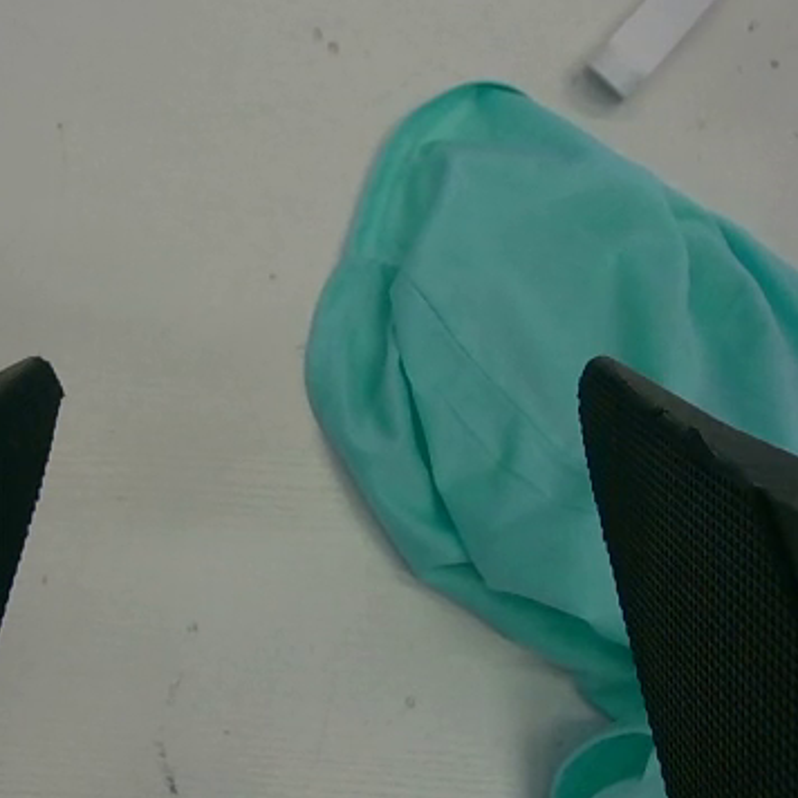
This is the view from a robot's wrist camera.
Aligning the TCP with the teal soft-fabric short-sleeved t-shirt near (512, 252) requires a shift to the right.
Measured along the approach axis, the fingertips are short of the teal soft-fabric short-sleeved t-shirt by 19.8 centimeters.
